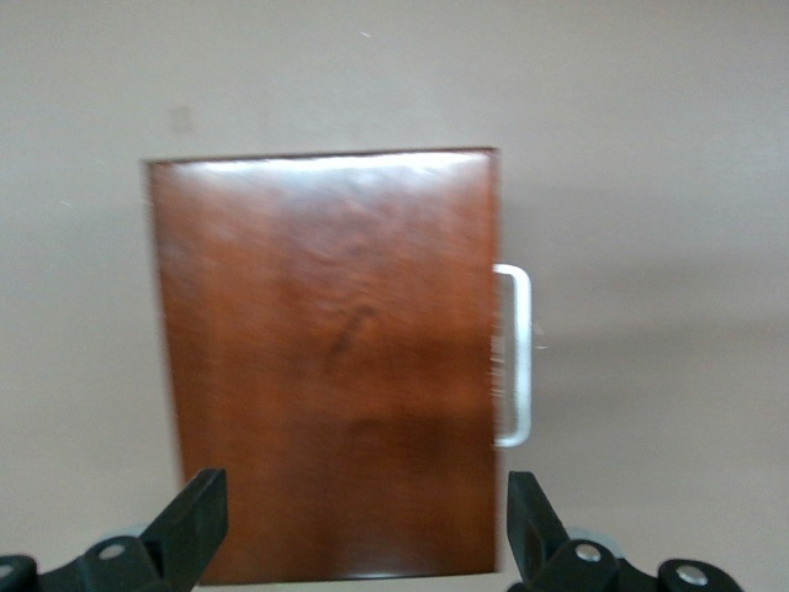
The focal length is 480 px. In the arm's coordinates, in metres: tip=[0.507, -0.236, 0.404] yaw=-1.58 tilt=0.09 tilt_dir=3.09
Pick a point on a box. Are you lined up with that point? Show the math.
Box: at (327, 371)
Spot straight below the gripper: (385, 337)
Gap right in the image ≈ -0.045 m
Gap up in the image ≈ -0.026 m
Image right, in the arm's axes = (cos(yaw), sin(yaw)) = (cos(-1.58), sin(-1.58)) = (-0.009, -1.000)
Image up, in the arm's axes = (-sin(yaw), cos(yaw)) = (1.000, -0.009)
Move = gap right × image right + gap up × image up = -0.045 × (-0.009, -1.000) + (-0.026) × (1.000, -0.009) = (-0.026, 0.045) m
Target = tip + move = (0.507, -0.236) + (-0.026, 0.045) = (0.481, -0.191) m
Distance to move = √((-0.026)² + 0.045²) = 0.052 m
Lined up (within 0.02 m)? 0.052 ≥ 0.02, so no
